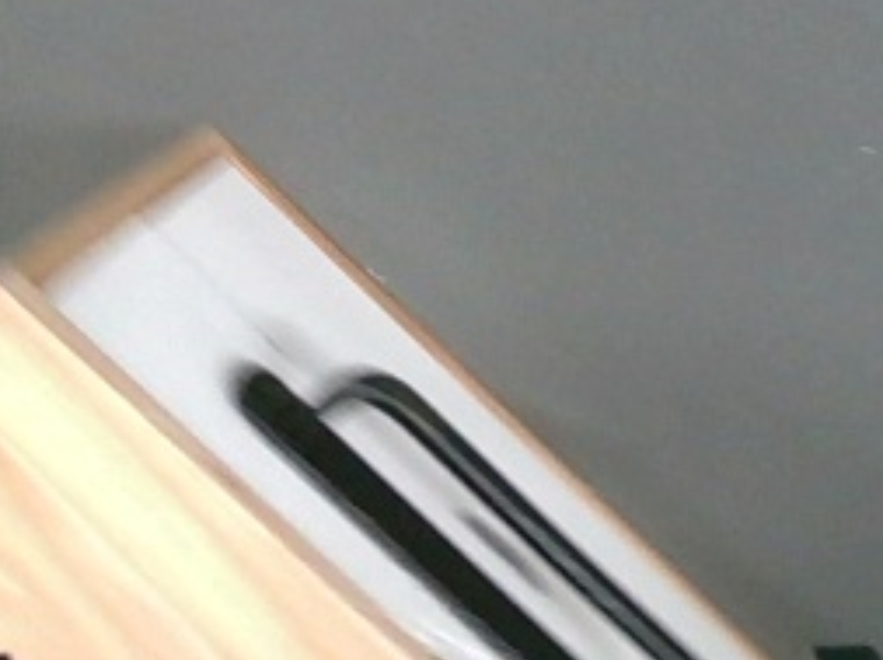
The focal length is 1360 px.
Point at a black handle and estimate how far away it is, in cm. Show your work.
Location: (277, 413)
Edges: (468, 616), (551, 527)
Size in pixels = √((551 - 468)² + (616 - 527)²) = 122 px
True size ≈ 3.6 cm
Distance = focal length × true size / size in pixels = 1360 × 3.6 / 122 = 40.1 cm
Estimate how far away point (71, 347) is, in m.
0.334
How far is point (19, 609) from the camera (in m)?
0.353
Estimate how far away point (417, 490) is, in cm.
41.9
